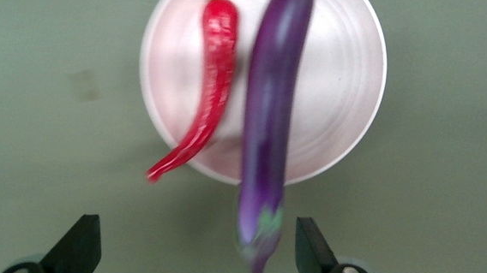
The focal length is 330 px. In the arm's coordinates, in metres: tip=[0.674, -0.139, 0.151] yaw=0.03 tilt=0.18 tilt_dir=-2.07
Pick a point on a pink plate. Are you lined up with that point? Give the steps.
Pink plate: at (340, 85)
Where the gripper would land: (222, 128)
Error right in the picture ≈ 0.103 m
Error up in the picture ≈ 0.040 m
Picture right, in the arm's axes = (cos(yaw), sin(yaw)) = (cos(0.03), sin(0.03)) = (1.000, 0.030)
Picture up, in the arm's axes = (-sin(yaw), cos(yaw)) = (-0.030, 1.000)
Move = error right * picture right + error up * picture up = 0.103 * (1.000, 0.030) + 0.040 * (-0.030, 1.000) = (0.102, 0.043) m
New position = tip + move = (0.674, -0.139) + (0.102, 0.043) = (0.776, -0.096) m
Length of the move = sqrt(0.102^2 + 0.043^2) = 0.111 m
Lined up (within 0.02 m)? 0.111 >= 0.02, so no
